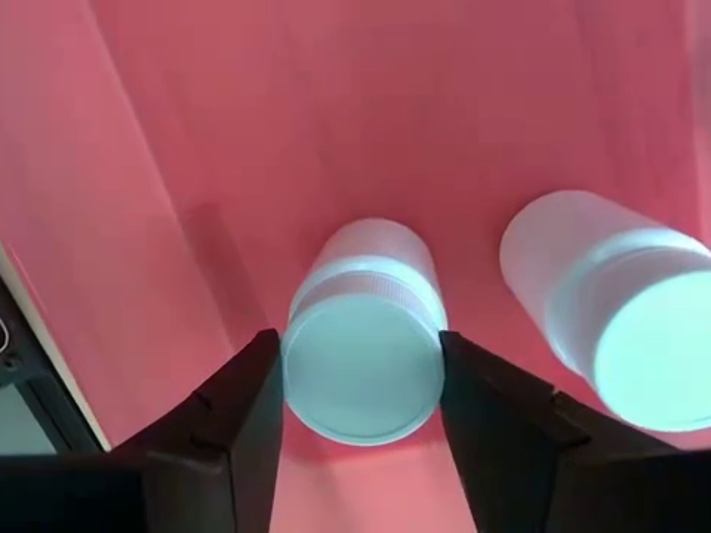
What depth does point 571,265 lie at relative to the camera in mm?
115

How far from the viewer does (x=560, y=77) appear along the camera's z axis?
0.148 metres

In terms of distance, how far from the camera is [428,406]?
0.330 feet

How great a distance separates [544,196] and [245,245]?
0.101 metres

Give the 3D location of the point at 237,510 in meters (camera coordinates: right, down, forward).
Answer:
(-0.016, 0.033, 0.064)

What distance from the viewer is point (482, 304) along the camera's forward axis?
0.172 m

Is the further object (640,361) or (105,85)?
(105,85)

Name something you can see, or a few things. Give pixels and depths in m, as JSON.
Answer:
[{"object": "white-capped white bottle", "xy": [366, 333], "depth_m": 0.097}]

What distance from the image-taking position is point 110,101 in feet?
0.490

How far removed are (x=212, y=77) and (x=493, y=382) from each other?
126 millimetres

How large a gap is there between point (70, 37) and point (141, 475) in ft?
0.500

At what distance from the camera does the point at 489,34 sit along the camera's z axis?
144 millimetres

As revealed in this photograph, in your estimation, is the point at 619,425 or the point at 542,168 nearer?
the point at 619,425

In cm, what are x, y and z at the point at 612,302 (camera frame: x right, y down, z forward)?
(5.1, 0.7, 9.9)

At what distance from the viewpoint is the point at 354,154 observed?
0.157 m

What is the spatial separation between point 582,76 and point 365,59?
6.5 cm

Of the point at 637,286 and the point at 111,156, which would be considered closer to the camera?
the point at 637,286

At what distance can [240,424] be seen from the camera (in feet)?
0.213
